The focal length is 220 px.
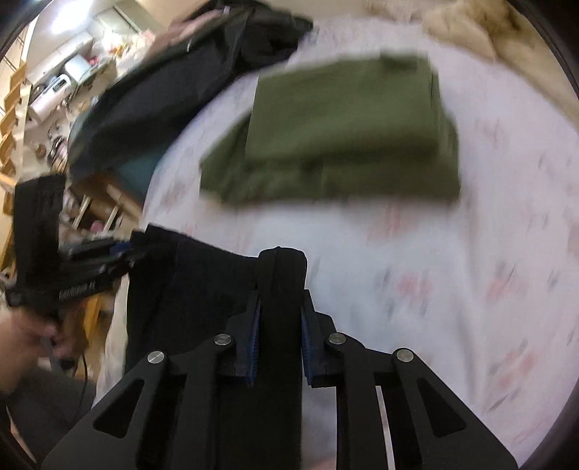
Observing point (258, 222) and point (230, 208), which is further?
point (230, 208)

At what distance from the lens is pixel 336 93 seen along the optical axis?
221 mm

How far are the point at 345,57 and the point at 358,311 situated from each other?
1.933 ft

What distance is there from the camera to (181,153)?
40.5 centimetres

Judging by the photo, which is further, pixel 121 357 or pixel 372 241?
pixel 121 357

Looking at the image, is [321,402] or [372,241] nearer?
[321,402]

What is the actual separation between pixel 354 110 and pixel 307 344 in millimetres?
217

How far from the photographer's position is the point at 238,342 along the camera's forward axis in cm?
7.8

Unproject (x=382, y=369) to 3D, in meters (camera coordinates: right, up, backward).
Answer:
(0.035, -0.044, -0.061)

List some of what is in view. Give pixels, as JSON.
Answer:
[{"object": "black pants", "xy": [188, 289]}]

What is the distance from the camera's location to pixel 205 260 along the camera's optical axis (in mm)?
223

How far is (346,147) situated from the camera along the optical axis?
0.19 metres

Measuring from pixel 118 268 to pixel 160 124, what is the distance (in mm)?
381

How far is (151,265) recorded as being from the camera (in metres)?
0.23

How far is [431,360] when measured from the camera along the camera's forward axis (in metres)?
0.12

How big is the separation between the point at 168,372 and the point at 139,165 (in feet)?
1.47

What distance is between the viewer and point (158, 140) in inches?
15.57

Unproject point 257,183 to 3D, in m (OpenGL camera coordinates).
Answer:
(-0.028, 0.069, -0.265)
